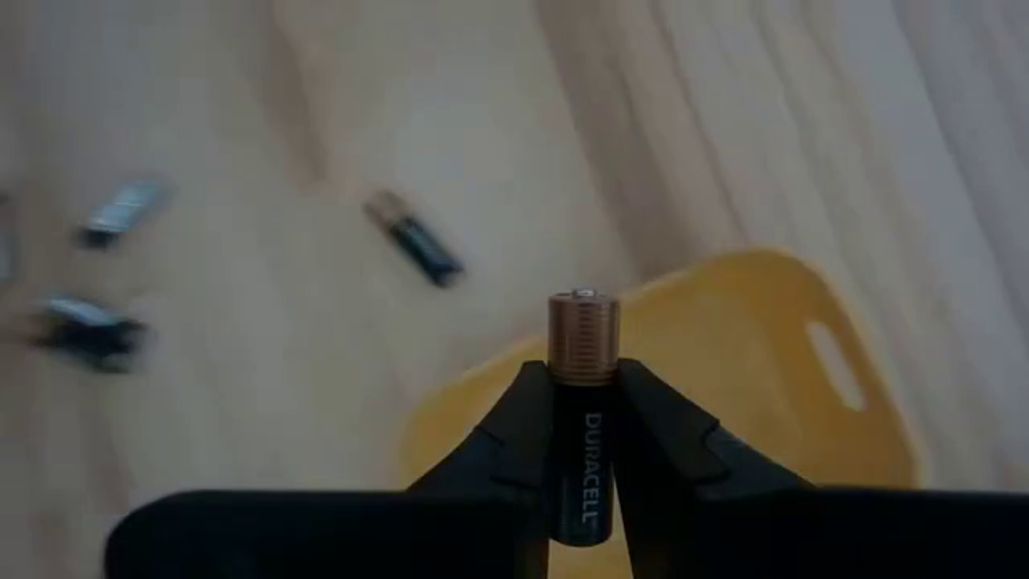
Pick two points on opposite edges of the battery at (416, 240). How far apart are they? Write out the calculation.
Real size: about 5.4 cm
Edges: (374, 196), (456, 280)
Size in the image = sqrt((456 - 374)^2 + (280 - 196)^2) = 117 px
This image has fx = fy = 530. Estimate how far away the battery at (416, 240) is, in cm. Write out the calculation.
Distance from the camera = focal length * real size / size in the image = 530 * 5.4 / 117 = 24.5 cm
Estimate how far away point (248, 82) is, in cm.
23.8
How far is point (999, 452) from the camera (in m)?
0.212
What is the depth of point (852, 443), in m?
0.184
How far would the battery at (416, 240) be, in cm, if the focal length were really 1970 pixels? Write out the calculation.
Distance from the camera = focal length * real size / size in the image = 1970 * 5.4 / 117 = 90.9 cm
